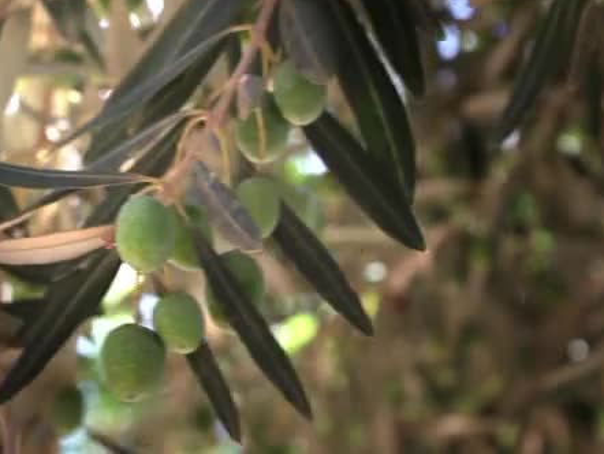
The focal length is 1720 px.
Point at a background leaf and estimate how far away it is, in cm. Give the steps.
Location: (250, 327)
Edge pixels: (191, 230), (309, 417)
Apparent size = sqrt((309 - 191)^2 + (417 - 230)^2) = 221 px
Physical size: about 6.1 cm
Depth = focal length * physical size / apparent size = 1720 * 6.1 / 221 = 47.5 cm
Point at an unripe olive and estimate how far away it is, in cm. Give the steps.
Location: (145, 233)
Edge pixels: (144, 194), (146, 272)
Apparent size = sqrt((146 - 144)^2 + (272 - 194)^2) = 78 px
Physical size: about 1.9 cm
Depth = focal length * physical size / apparent size = 1720 * 1.9 / 78 = 41.9 cm
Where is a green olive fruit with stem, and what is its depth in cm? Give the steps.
Location: (131, 363)
Edge pixels: (129, 401), (134, 324)
Apparent size = sqrt((134 - 129)^2 + (401 - 324)^2) = 77 px
Physical size: about 2.0 cm
Depth = focal length * physical size / apparent size = 1720 * 2.0 / 77 = 44.7 cm
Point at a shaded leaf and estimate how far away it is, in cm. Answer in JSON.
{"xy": [25, 174], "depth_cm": 43.9}
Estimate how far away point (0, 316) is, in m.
0.540
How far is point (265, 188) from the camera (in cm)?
46.0
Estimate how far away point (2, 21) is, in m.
0.588
